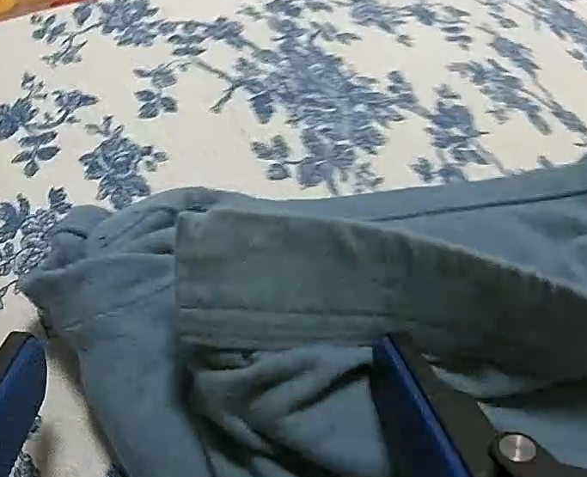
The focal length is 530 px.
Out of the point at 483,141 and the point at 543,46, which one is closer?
the point at 483,141

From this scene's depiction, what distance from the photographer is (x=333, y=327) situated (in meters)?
0.11

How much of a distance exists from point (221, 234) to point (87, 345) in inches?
1.82

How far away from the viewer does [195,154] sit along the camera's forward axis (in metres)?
0.19

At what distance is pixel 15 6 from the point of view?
688 mm

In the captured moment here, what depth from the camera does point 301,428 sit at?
0.356 ft

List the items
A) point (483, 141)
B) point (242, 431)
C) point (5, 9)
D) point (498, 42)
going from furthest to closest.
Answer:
point (5, 9)
point (498, 42)
point (483, 141)
point (242, 431)

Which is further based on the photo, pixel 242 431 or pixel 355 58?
pixel 355 58

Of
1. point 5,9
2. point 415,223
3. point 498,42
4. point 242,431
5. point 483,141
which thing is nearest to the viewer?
point 242,431

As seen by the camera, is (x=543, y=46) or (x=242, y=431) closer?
(x=242, y=431)

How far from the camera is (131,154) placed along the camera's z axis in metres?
0.19

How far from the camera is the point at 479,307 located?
0.378 ft

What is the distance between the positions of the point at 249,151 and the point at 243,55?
0.204ft

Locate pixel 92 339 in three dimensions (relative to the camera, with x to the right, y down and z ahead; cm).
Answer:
(-4.8, 2.5, 12.2)

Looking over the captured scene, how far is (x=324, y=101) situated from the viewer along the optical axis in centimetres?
21.7

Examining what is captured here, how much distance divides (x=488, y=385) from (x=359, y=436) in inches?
1.56

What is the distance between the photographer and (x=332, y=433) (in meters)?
0.11

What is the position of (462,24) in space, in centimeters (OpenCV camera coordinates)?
(10.0, -11.8, 27.4)

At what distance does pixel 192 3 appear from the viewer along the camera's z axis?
25.2cm

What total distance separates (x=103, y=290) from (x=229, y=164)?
0.08 metres

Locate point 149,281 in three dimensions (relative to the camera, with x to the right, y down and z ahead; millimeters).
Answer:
(-35, 11, 126)

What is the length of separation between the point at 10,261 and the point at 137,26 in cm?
14.0

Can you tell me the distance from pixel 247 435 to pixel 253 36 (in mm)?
189
